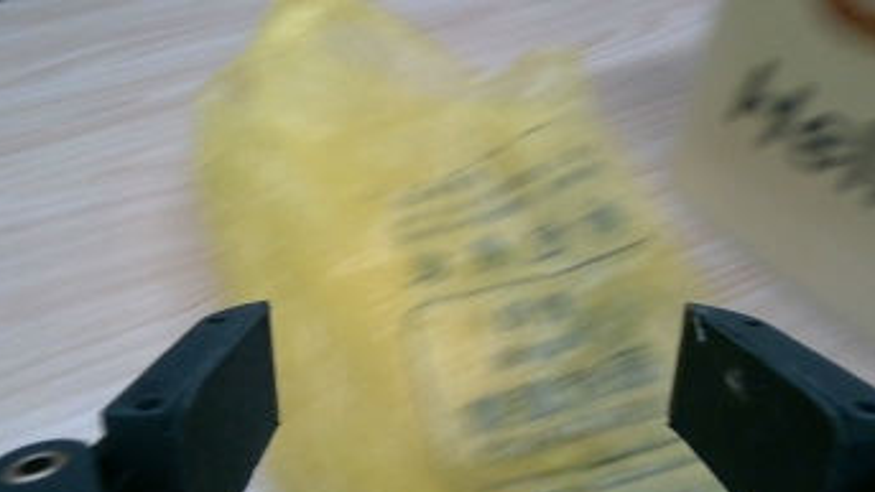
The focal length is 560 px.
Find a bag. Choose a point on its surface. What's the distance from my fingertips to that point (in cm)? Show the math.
Where the fingertips would meet: at (466, 344), depth ≈ 11.4 cm
Bag: at (516, 383), depth ≈ 15.9 cm
Forward = object depth − fingertip depth = 15.9 − 11.4 = 4.5 cm
Right of the fingertips ≈ 1.8 cm
Down from the fingertips ≈ 1.4 cm
Straight-line distance = √(forward² + right² + down²) = √(4.5² + 1.8² + 1.4²) = 5.0 cm
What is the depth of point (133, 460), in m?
0.066
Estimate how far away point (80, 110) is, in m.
0.278
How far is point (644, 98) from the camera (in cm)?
26.5
